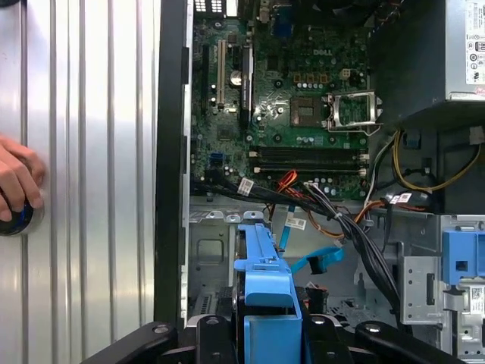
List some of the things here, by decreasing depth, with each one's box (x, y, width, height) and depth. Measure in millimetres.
- green motherboard: [191, 7, 177, 192]; 408 mm
- yellow cable: [308, 201, 75, 38]; 389 mm
- yellow cable: [393, 131, 88, 61]; 367 mm
- black cable bundle: [192, 171, 219, 163]; 308 mm
- gray power supply: [369, 0, 116, 128]; 302 mm

